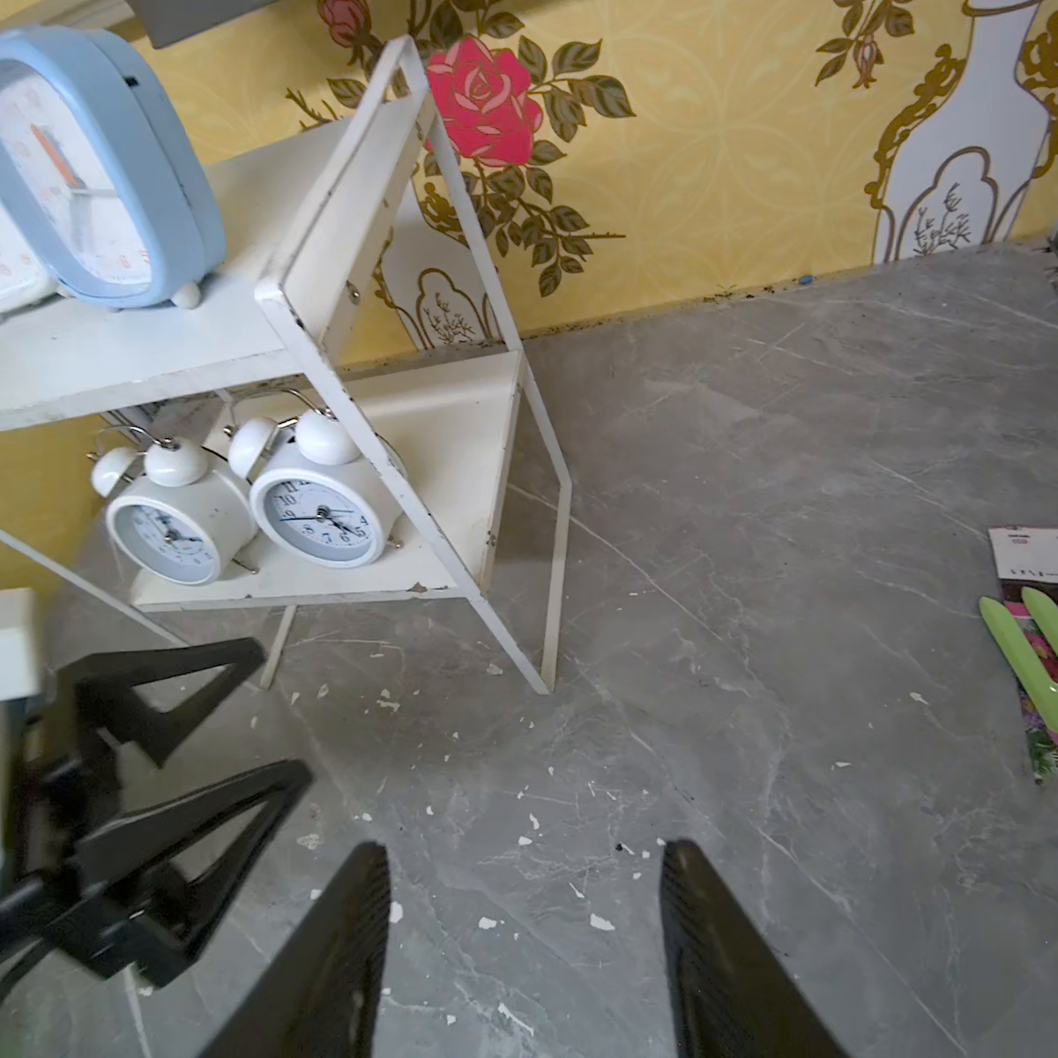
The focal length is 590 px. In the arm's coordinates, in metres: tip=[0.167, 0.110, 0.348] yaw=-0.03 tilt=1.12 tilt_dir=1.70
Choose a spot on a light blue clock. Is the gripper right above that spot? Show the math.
Light blue clock: at (67, 122)
Going straight down, the gripper lands at: (688, 966)
Gap right in the picture ≈ -0.170 m
Gap up in the picture ≈ 0.246 m
Picture right, in the arm's axes = (cos(yaw), sin(yaw)) = (cos(-0.03), sin(-0.03)) = (1.000, -0.030)
Picture up, in the arm's axes = (-sin(yaw), cos(yaw)) = (0.030, 1.000)
Move = gap right · picture right + gap up · picture up = -0.170 · (1.000, -0.030) + 0.246 · (0.030, 1.000) = (-0.163, 0.251) m
New position = tip + move = (0.167, 0.110) + (-0.163, 0.251) = (0.004, 0.361) m
Length of the move = √((-0.163)² + 0.251²) = 0.299 m
Lined up (within 0.02 m)? 0.299 ≥ 0.02, so no
